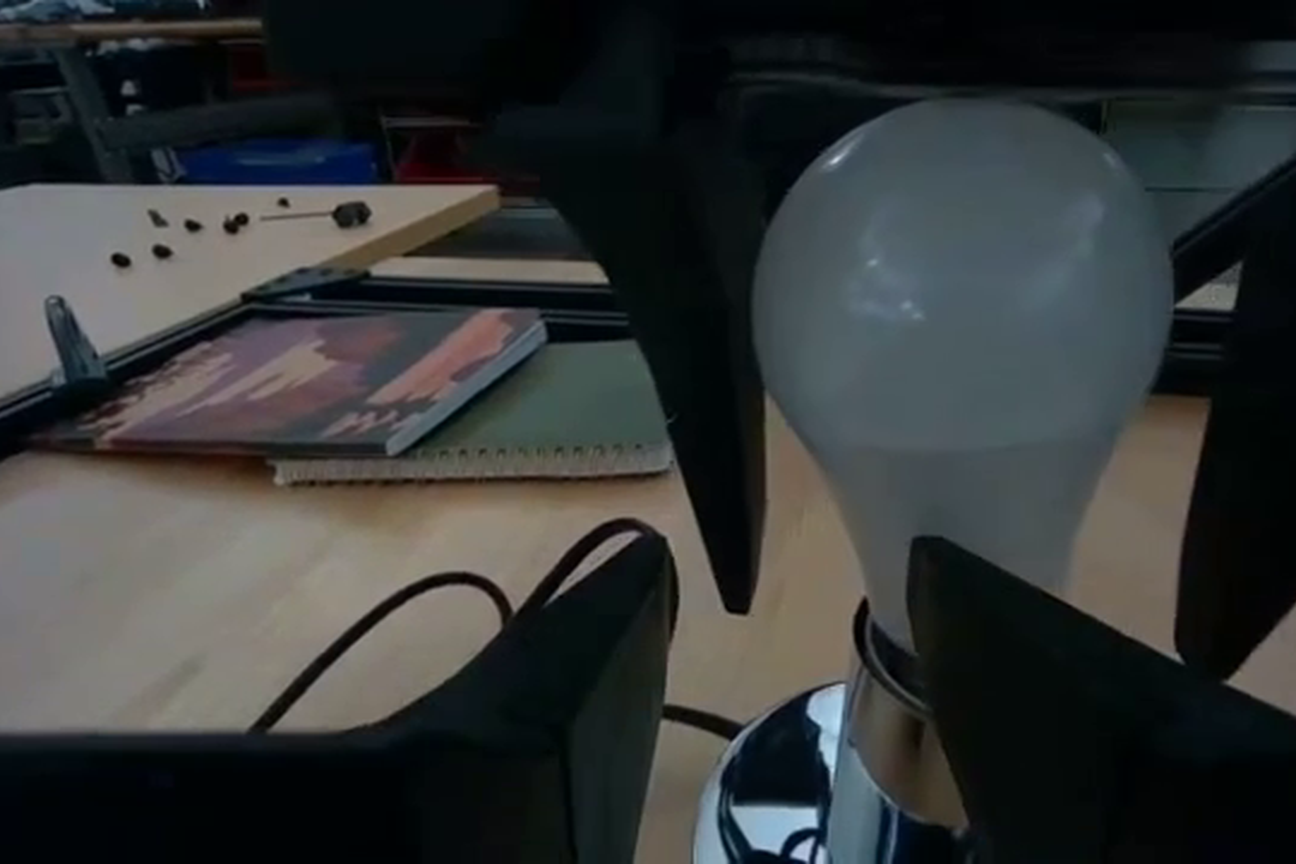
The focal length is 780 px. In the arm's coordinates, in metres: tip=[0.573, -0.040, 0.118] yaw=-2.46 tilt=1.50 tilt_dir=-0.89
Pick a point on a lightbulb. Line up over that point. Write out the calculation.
Lightbulb: pixel (966, 265)
Going straight down, the gripper lands at: (790, 573)
Gap right in the picture ≈ 0.019 m
Gap up in the picture ≈ -0.002 m
Picture right, in the arm's axes = (cos(yaw), sin(yaw)) = (cos(-2.46), sin(-2.46)) = (-0.777, -0.630)
Picture up, in the arm's axes = (-sin(yaw), cos(yaw)) = (0.630, -0.777)
Move = gap right × picture right + gap up × picture up = 0.019 × (-0.777, -0.630) + (-0.002) × (0.630, -0.777) = (-0.016, -0.010) m
Goal = tip + move = (0.573, -0.040) + (-0.016, -0.010) = (0.557, -0.050) m
Length of the move = √((-0.016)² + (-0.010)²) = 0.019 m
Lined up already (within 0.02 m)? 0.019 < 0.02, so yes
